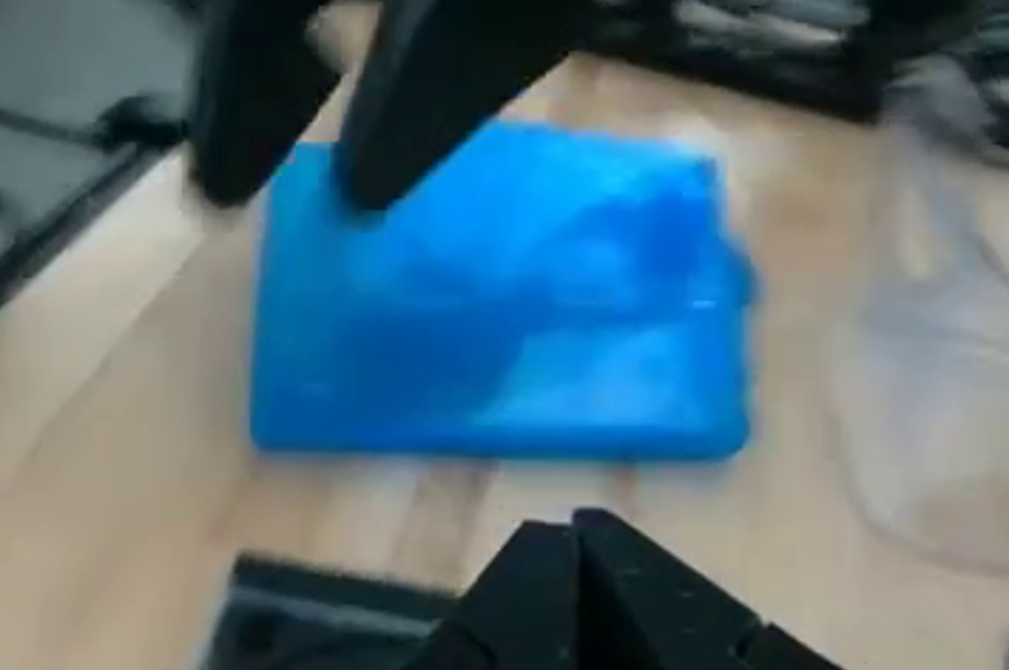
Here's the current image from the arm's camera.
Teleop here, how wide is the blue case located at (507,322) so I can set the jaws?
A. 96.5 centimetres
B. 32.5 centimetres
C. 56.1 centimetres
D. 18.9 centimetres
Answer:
D. 18.9 centimetres
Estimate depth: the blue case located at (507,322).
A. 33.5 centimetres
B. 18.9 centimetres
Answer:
A. 33.5 centimetres
